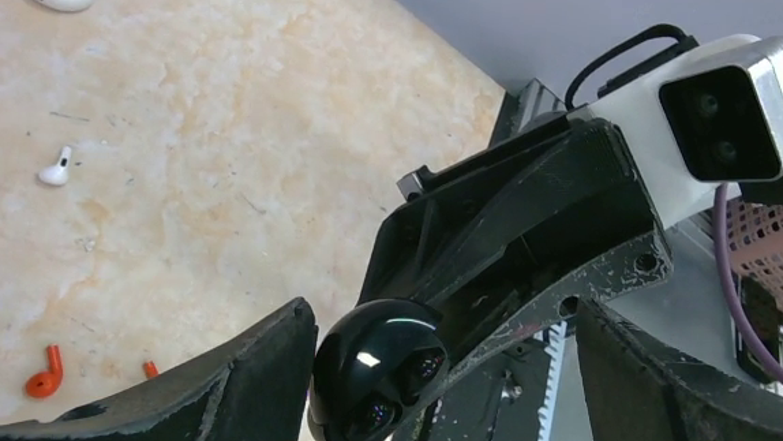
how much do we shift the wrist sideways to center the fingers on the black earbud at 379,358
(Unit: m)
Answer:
0.018 metres left, more or less.
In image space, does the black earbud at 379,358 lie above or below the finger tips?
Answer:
In the image, the black earbud at 379,358 is below the finger tips.
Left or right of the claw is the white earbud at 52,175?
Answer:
Left, that's it.
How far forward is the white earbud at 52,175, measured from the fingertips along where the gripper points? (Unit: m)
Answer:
I'd say 0.183 metres.
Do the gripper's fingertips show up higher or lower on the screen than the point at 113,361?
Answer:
In the image, the gripper's fingertips appear higher than the point at 113,361.
